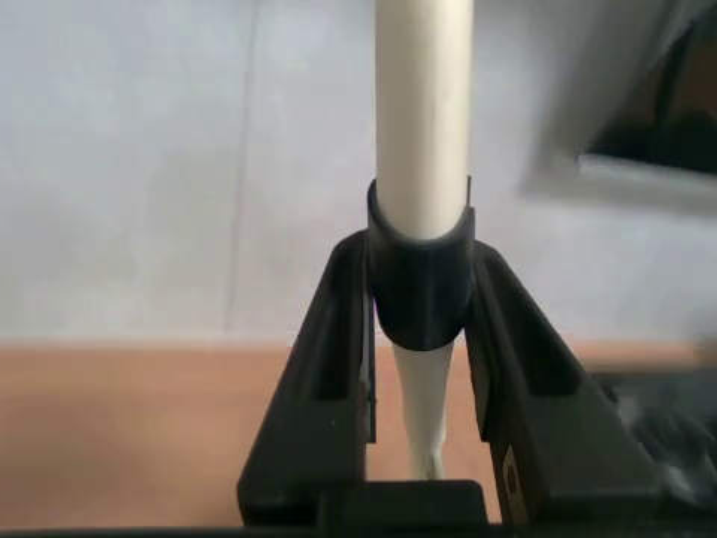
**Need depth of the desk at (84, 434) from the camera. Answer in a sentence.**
The range from the camera to the desk at (84, 434) is 58 cm.

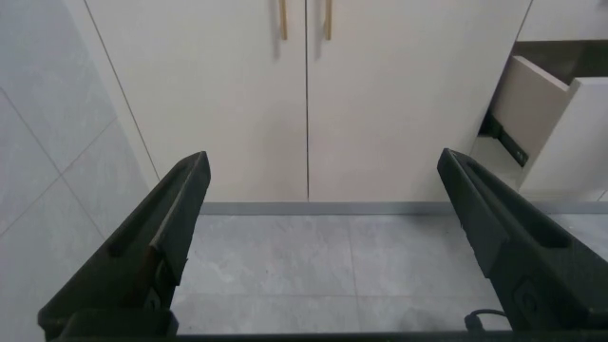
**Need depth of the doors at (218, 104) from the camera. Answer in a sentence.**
The range from the camera to the doors at (218, 104) is 69 cm.

